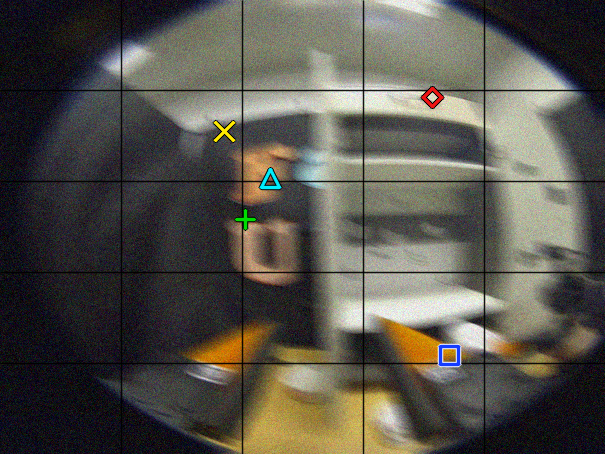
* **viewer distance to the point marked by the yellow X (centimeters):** 103.7
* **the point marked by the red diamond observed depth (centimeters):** 44.5
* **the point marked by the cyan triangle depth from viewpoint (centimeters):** 93.2
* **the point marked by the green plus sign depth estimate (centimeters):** 92.6
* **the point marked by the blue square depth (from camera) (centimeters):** 6.8
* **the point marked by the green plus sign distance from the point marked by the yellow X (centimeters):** 66.0
